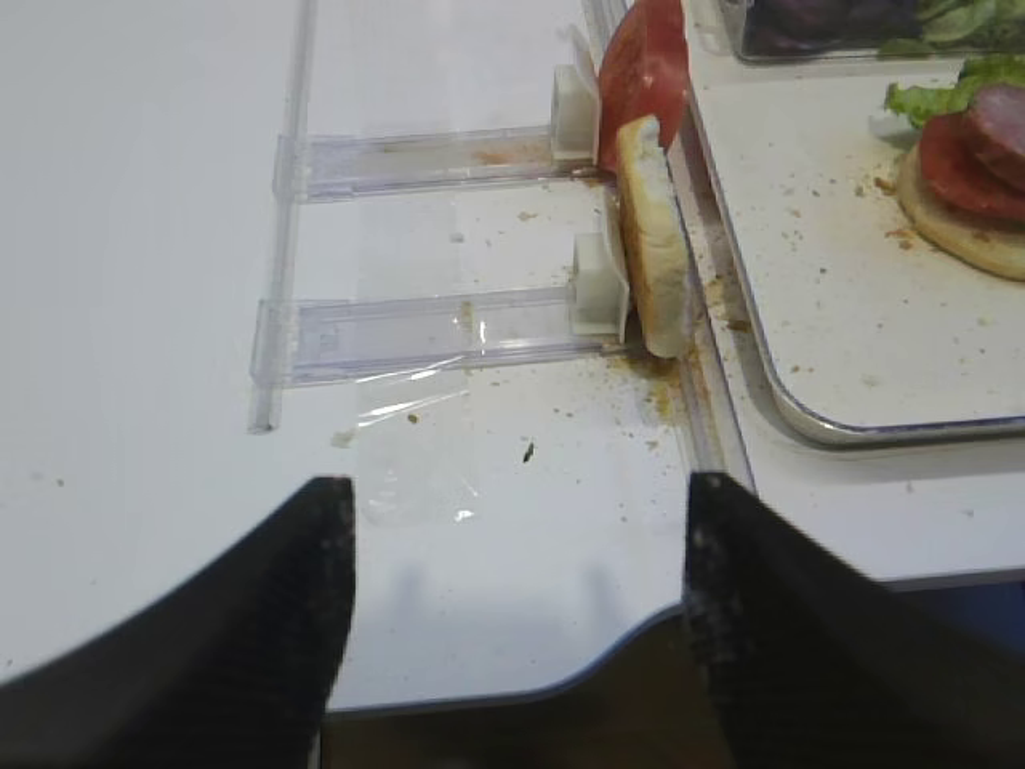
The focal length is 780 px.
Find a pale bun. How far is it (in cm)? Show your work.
Position in the image: (652, 233)
Edge pixels: (634, 120), (675, 357)
Apparent size = √((675 − 634)² + (357 − 120)²) = 241 px
True size ≈ 10.0 cm
Depth = focal length × true size / apparent size = 780 × 10.0 / 241 = 32.4 cm
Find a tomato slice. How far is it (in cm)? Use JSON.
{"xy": [643, 76], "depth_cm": 34.6}
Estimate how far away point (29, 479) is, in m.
0.32
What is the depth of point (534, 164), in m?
0.42
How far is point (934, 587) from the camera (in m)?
0.30
